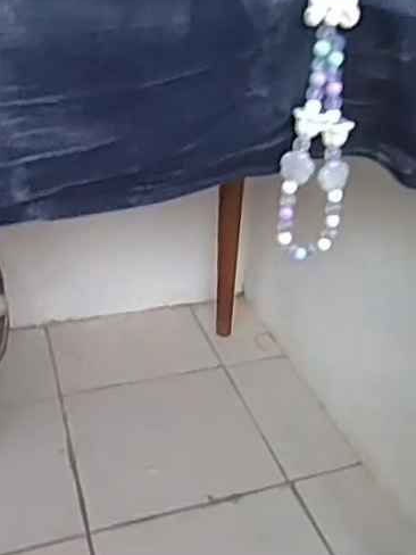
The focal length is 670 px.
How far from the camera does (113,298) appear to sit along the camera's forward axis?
4.742ft

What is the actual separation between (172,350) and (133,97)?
1.16m

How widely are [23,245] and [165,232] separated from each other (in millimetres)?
289

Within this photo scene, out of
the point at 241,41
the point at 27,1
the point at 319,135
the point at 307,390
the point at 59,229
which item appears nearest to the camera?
the point at 27,1

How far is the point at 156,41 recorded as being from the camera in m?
0.29

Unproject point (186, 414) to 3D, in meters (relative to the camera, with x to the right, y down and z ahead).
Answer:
(-0.034, 0.228, 1.177)

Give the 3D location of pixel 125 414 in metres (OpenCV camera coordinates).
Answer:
(-0.136, 0.225, 1.170)

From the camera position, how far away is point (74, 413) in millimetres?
1166

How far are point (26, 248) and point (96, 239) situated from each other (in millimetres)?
139

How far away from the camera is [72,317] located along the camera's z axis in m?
1.42

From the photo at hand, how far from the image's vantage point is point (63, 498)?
3.301ft

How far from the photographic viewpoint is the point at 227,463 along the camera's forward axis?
3.548ft

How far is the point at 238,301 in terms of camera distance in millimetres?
1503

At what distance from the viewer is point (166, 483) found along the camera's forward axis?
104.3 cm

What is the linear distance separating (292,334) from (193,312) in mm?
240

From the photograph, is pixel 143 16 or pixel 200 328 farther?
pixel 200 328

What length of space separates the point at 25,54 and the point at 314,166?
0.486 feet

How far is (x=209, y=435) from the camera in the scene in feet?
3.73

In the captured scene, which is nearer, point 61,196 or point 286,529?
point 61,196

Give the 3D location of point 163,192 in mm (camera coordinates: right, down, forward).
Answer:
(-22, -42, 326)

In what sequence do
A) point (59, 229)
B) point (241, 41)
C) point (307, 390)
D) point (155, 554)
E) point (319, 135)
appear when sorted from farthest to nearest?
point (59, 229) → point (307, 390) → point (155, 554) → point (319, 135) → point (241, 41)

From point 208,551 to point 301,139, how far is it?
29.00 inches
